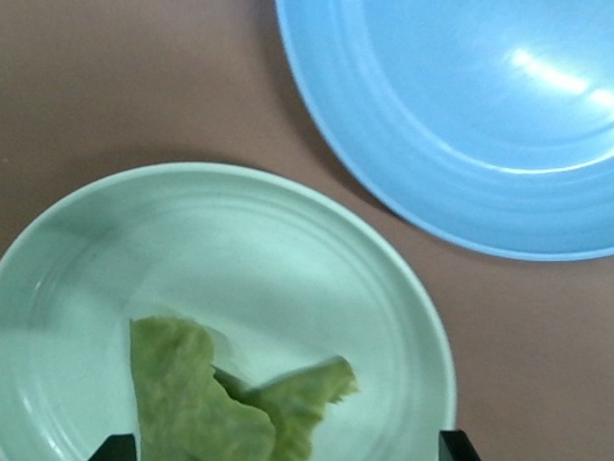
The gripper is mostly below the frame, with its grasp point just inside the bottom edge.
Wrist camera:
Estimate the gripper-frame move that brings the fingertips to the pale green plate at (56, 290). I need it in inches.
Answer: 4.0 left, 1.5 up, 2.2 forward
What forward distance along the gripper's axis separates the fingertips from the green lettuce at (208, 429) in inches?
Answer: 1.7
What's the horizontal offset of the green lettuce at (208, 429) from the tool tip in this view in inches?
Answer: 1.4 left
